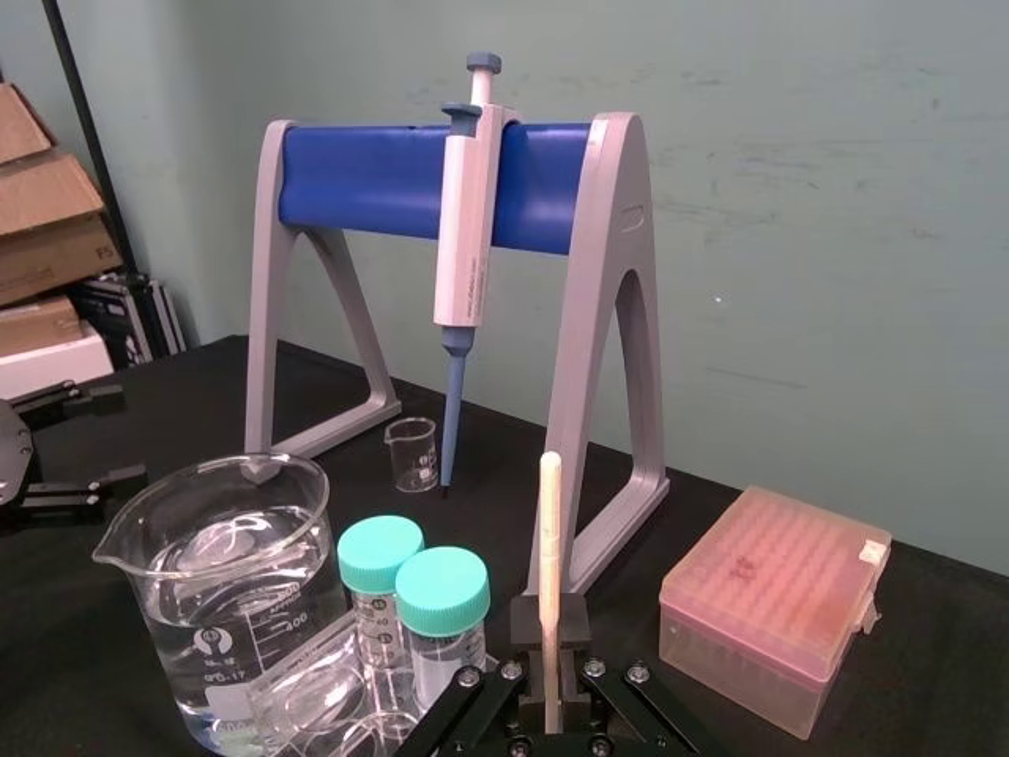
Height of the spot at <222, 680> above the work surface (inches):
2.3
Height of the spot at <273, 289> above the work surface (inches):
6.2
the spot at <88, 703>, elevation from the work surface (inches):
0.0
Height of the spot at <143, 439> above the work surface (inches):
0.0
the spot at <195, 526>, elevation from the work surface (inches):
3.7
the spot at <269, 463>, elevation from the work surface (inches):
4.5
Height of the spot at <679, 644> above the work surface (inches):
0.7
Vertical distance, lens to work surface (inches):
11.0
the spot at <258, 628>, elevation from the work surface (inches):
3.2
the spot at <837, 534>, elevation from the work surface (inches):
2.1
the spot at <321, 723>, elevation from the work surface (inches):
1.0
